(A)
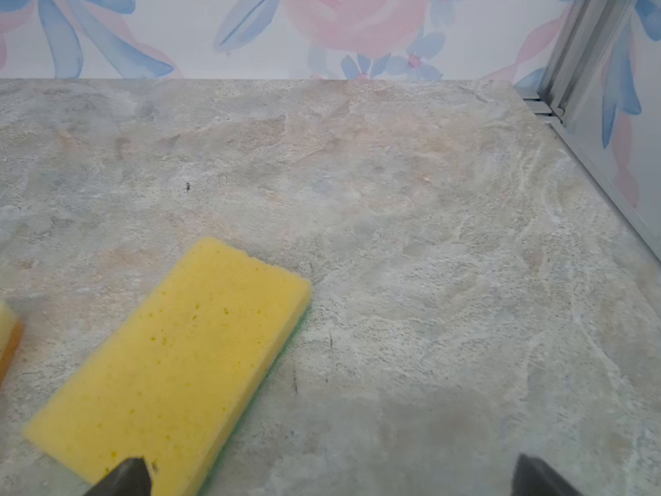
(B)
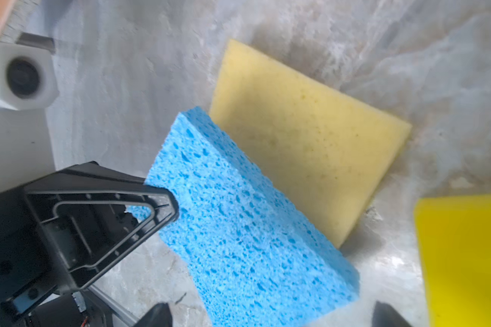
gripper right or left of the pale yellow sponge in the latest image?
left
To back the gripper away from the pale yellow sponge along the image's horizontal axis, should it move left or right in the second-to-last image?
right
